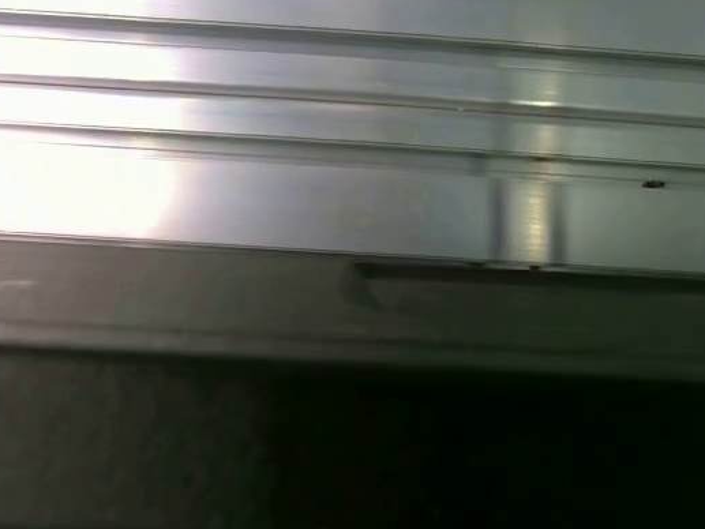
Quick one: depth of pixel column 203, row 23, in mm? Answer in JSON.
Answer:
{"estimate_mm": 194}
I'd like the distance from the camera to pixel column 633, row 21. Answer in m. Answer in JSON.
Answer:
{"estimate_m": 0.197}
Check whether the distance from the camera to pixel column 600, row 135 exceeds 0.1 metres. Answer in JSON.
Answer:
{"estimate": true}
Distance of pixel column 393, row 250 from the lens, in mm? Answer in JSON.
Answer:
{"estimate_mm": 214}
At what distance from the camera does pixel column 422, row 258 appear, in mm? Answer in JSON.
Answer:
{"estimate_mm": 215}
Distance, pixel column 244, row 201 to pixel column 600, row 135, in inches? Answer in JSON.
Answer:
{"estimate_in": 5.5}
